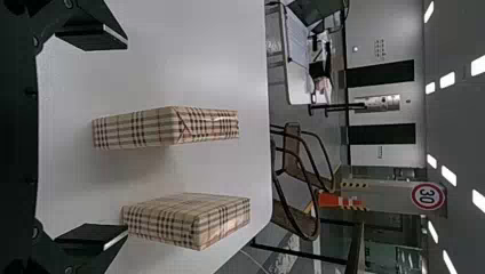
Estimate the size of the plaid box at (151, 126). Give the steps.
True span: about 14.3 cm
Edges: (92, 131), (237, 120)
Apparent span = sqrt((237 - 92)^2 + (131 - 120)^2) = 145 px
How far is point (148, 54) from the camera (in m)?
0.289
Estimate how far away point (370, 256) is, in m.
7.280
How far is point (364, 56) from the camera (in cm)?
874.7
